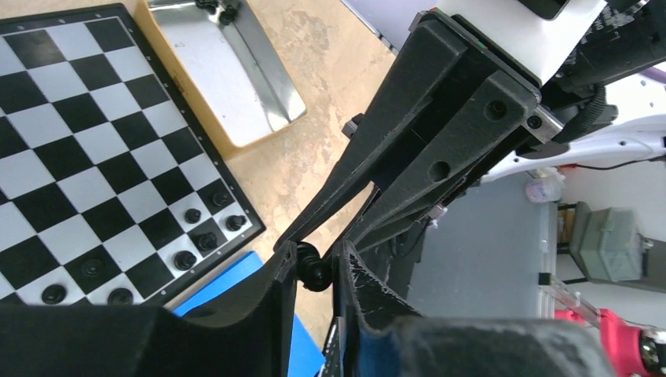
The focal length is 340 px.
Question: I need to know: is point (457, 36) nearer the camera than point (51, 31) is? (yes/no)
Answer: Yes.

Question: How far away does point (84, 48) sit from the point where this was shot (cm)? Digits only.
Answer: 31.6

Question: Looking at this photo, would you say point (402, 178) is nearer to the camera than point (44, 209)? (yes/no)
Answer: Yes.

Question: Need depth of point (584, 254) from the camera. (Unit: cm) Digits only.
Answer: 192.9

